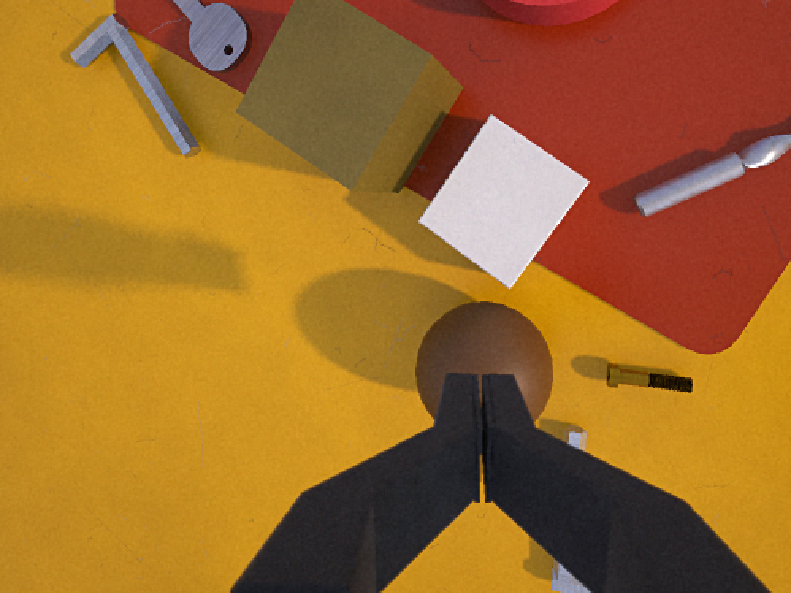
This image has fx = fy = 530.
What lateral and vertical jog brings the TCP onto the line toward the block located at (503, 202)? Right: 9 mm, then up: 38 mm
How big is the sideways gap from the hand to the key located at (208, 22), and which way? Left: 98 mm
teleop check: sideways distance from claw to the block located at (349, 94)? Left: 35 mm
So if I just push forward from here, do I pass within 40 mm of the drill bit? No
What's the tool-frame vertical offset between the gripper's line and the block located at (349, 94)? Up: 70 mm
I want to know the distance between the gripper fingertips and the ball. 30 mm
